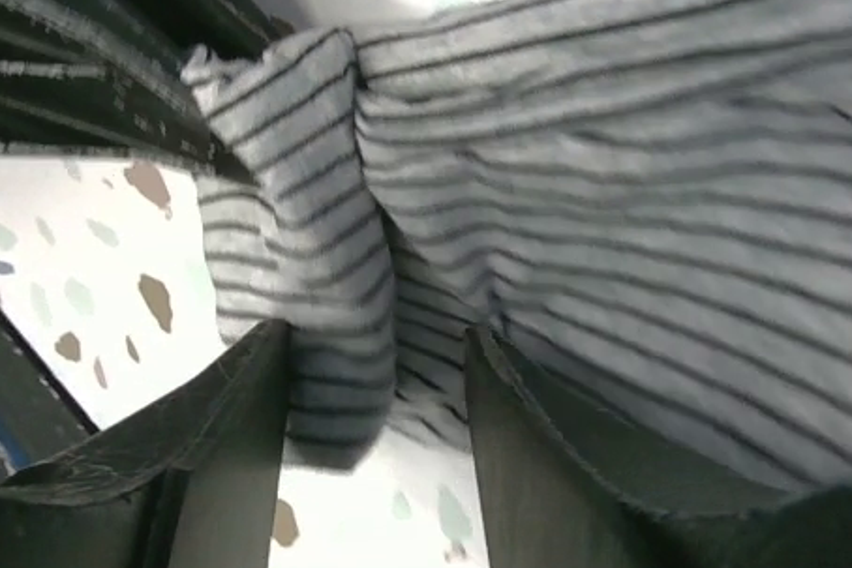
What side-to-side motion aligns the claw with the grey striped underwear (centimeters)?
5.0 to the right

